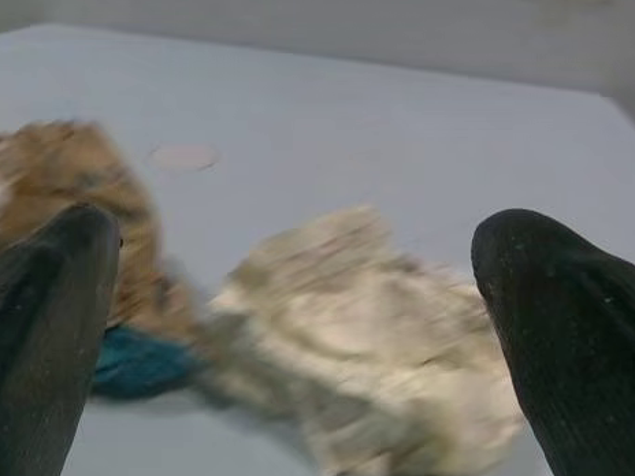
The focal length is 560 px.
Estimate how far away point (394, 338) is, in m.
0.215
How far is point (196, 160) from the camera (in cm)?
40.3
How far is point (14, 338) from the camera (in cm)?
6.2
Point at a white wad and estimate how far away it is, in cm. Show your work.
Position in the image: (348, 339)
Edges: (245, 259), (500, 460)
Apparent size = √((500 - 245)² + (460 - 259)²) = 325 px
True size ≈ 11.0 cm
Depth = focal length × true size / apparent size = 560 × 11.0 / 325 = 19.0 cm
